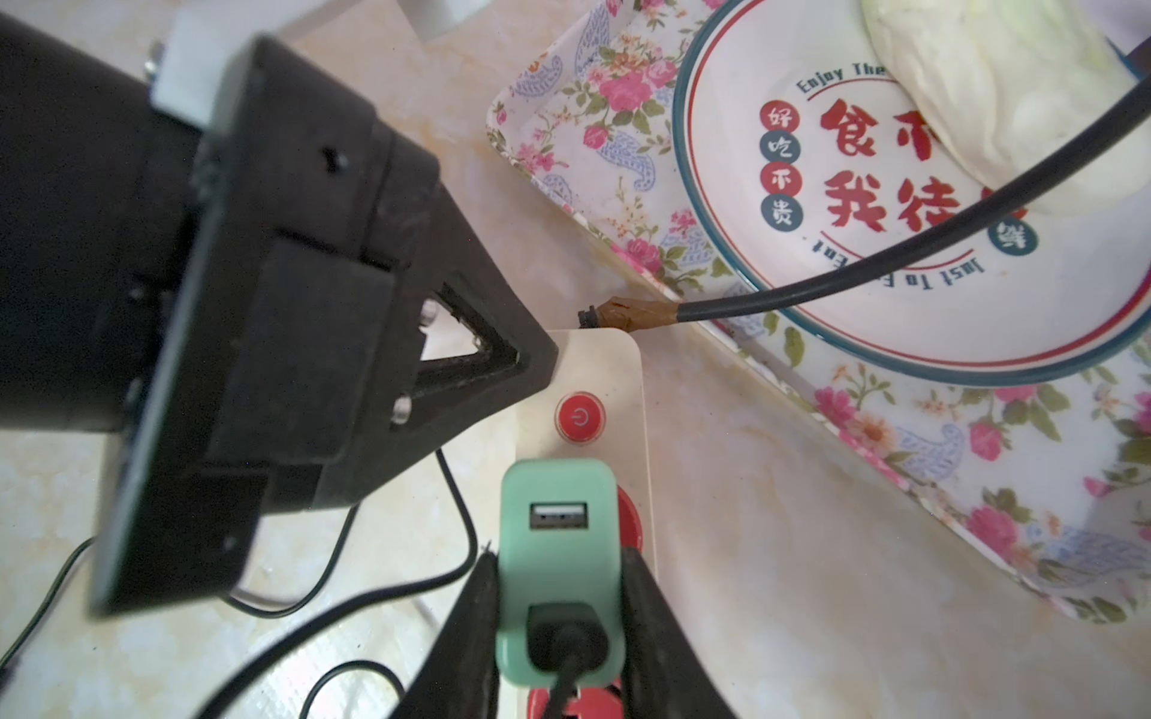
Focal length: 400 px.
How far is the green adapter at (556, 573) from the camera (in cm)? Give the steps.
True size ≈ 2.6 cm
Edge pixels: (498, 574), (621, 572)
Apparent size = √((621 − 498)² + (574 − 572)²) = 123 px
Distance from the camera = focal length × true size ÷ apparent size = 400 × 2.6 ÷ 123 = 8.5 cm
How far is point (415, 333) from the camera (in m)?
0.083
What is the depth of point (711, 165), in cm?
18.0
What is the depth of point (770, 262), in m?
0.172
